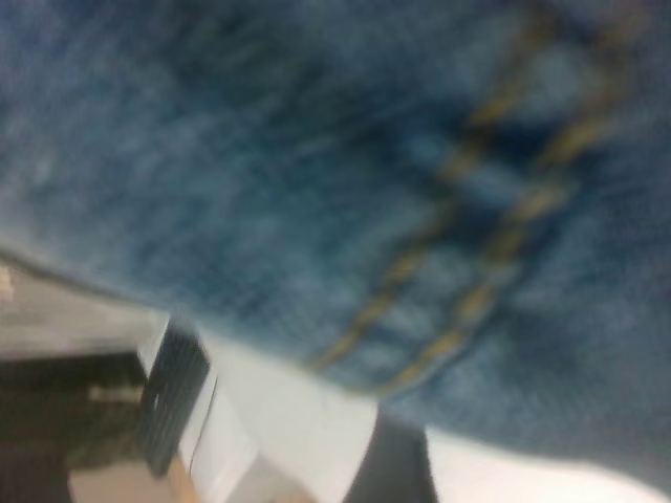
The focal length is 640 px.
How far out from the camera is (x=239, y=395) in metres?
0.330

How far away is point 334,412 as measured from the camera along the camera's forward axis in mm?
280

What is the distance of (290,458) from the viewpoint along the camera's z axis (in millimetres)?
303

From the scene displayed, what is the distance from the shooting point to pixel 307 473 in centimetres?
29.4

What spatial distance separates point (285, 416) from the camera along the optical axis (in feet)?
1.000

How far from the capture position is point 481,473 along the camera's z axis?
228 mm
